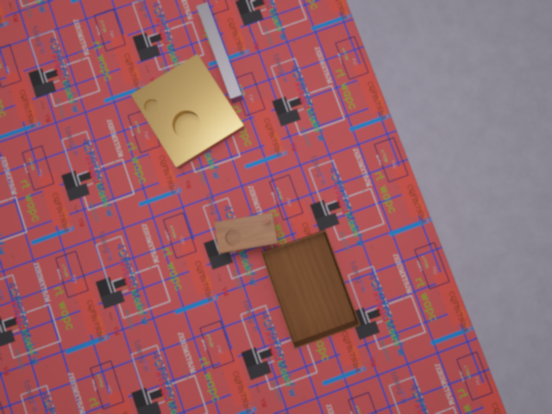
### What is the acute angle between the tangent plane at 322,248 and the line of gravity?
90 degrees

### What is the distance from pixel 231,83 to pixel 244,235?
22.8 cm

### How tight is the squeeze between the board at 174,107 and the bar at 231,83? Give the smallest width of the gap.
0.4 cm

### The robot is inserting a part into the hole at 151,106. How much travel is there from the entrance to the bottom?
0.6 cm

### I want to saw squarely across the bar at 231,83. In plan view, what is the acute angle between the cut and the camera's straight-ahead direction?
70 degrees

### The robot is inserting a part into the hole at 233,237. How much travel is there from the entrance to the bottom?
0.8 cm

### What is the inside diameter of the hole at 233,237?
2.1 cm

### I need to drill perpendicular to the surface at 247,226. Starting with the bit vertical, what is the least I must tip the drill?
0 degrees

